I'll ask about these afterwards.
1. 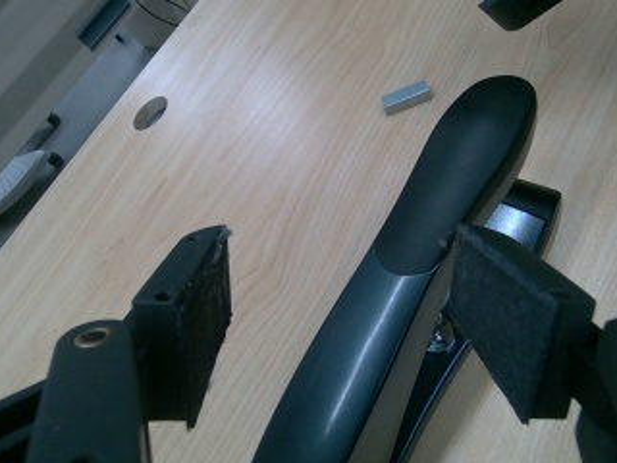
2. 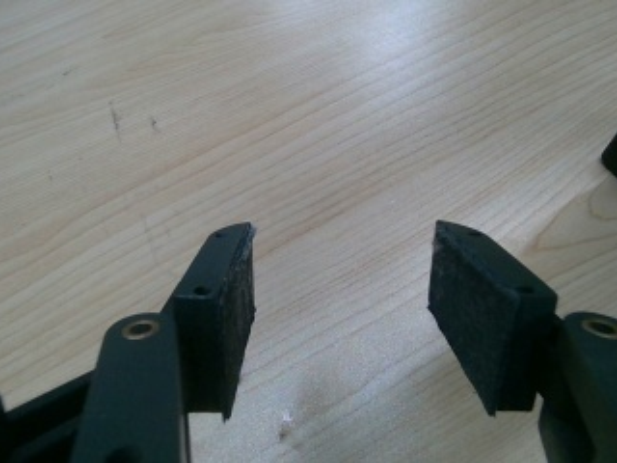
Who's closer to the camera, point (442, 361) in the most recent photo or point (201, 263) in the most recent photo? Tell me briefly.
Point (201, 263) in the most recent photo sits closer.
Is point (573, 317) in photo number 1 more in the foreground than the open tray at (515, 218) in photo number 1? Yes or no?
yes
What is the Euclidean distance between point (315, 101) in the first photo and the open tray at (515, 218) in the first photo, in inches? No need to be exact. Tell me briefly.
It's about 8 in.
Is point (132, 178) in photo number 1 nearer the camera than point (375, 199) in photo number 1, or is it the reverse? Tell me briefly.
Point (375, 199) in photo number 1 sits closer.
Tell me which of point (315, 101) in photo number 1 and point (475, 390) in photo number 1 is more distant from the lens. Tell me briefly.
Point (315, 101) in photo number 1, it's more distant.
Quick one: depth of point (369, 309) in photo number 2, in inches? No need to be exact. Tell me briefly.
Somewhere near 6 in.
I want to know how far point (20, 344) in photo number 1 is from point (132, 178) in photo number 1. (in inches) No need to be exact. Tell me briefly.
It's about 7 in.
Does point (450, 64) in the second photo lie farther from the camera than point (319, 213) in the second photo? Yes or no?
yes
